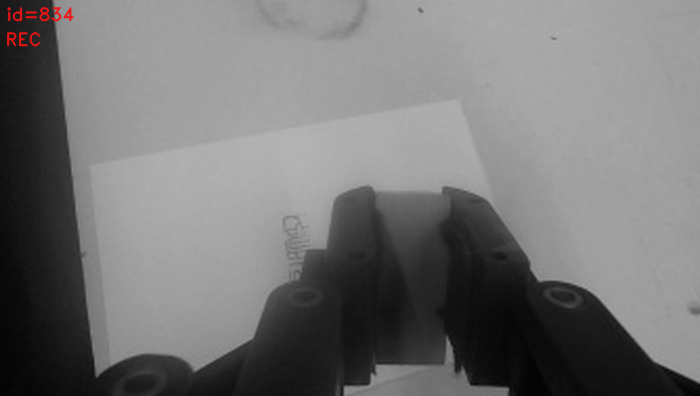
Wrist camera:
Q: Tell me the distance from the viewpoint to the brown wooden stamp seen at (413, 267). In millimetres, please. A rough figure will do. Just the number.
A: 100
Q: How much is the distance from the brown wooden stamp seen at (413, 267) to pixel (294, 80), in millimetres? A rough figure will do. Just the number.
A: 118
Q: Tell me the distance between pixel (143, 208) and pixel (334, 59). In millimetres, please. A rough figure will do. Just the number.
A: 97
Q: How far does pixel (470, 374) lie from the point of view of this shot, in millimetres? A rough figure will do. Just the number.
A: 81
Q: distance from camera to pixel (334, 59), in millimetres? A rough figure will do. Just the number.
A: 197
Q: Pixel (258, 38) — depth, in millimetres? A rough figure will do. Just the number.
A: 197
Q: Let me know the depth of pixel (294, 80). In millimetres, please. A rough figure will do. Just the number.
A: 193
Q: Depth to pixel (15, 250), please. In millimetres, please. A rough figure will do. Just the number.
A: 164
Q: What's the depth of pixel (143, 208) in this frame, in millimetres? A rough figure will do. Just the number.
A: 172
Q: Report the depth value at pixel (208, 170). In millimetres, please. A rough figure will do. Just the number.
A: 178
